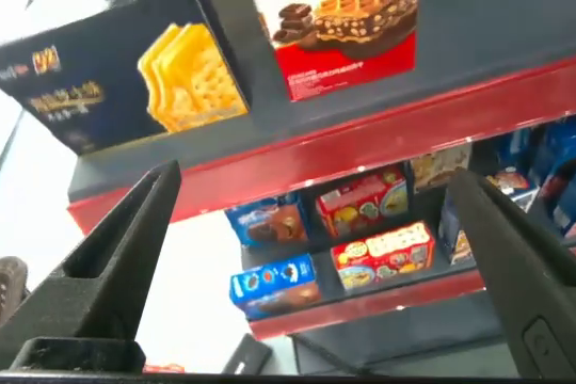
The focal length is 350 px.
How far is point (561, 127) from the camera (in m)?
0.52
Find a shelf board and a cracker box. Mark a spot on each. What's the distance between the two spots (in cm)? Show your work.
Shelf board: at (504, 76), depth ≈ 23.9 cm
Cracker box: at (342, 41), depth ≈ 23.0 cm
Offset across the image ≈ 11.4 cm
Depth offset = 23.9 - 23.0 = 0.9 cm
Total distance = √(offset across the image² + depth offset²) = √(11.4² + 0.9²) = 11.4 cm
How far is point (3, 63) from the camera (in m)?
0.23
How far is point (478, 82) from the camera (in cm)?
24.1
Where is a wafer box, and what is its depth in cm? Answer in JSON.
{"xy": [120, 76], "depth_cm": 23.9}
